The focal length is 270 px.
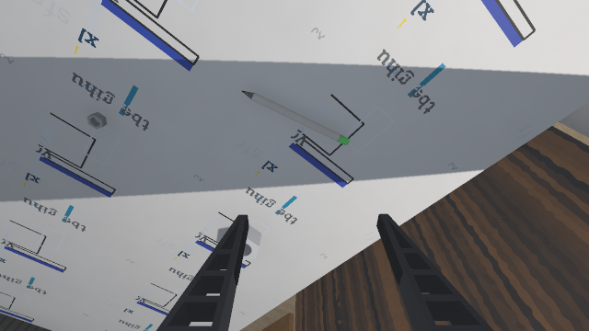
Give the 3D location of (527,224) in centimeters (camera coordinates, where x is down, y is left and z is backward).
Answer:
(11.2, -44.1, -51.8)

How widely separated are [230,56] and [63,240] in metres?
0.332

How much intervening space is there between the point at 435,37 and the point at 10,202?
18.67 inches

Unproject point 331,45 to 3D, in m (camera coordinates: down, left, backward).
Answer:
(-0.095, -0.030, -0.217)

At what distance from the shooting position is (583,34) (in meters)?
0.207

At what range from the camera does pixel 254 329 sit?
192.9 centimetres

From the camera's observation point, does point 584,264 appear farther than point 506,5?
Yes

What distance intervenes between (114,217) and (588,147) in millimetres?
794

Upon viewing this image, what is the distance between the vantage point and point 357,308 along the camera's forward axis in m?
0.713

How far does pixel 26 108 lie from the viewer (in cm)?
25.4

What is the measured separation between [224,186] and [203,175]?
0.024 meters

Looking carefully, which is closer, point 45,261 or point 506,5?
point 506,5

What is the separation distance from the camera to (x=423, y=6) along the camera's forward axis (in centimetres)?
20.1

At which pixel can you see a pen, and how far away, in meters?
[296, 117], 0.243 meters

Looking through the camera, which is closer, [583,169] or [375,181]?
[375,181]

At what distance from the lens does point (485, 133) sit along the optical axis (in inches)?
9.98

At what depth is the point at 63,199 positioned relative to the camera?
313 millimetres

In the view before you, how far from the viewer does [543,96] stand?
0.233 metres

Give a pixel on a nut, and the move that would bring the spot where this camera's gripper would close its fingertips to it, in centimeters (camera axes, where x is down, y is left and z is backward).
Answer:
(95,122), offset (-7.2, 19.7, -9.6)
